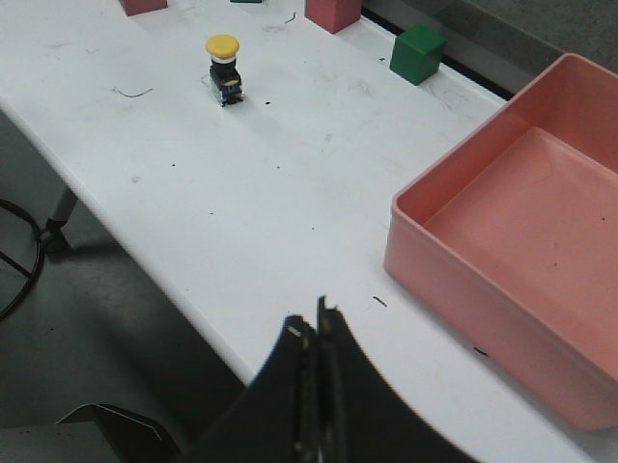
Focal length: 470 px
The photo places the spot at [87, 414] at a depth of 91.8 cm.
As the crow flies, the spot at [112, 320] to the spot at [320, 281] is 90.0 cm.
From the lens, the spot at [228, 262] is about 46.7 cm away.
